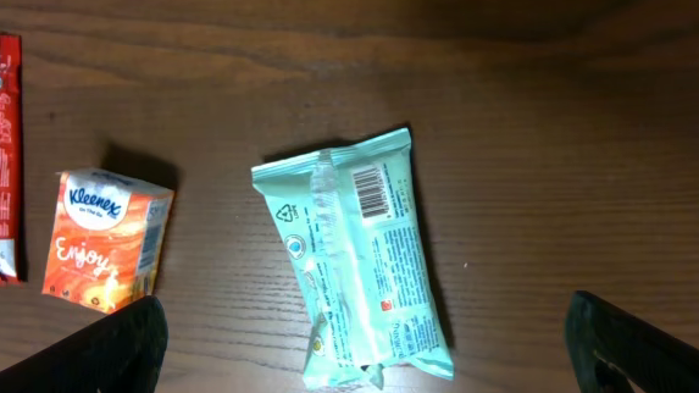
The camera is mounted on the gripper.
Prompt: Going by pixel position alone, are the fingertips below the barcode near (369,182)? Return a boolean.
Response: True

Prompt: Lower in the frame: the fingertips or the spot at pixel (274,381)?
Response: The spot at pixel (274,381)

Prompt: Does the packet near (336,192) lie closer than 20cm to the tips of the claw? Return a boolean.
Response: True

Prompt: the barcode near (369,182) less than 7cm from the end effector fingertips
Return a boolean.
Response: False

